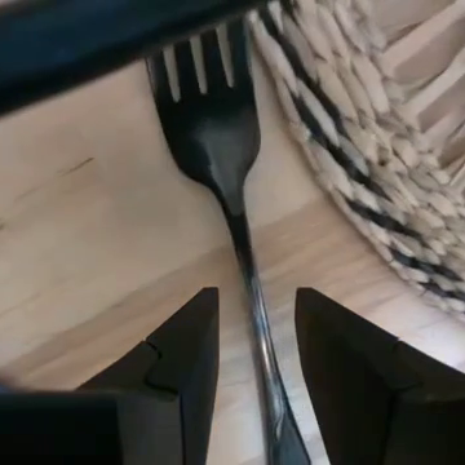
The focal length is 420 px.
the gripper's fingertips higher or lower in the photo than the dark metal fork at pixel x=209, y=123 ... Lower.
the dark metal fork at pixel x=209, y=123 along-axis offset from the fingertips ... 0.02 metres.
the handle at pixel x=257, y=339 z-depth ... 0.14 metres.
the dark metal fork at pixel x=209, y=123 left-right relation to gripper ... Left.
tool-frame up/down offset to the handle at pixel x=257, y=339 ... Down 0.03 metres.
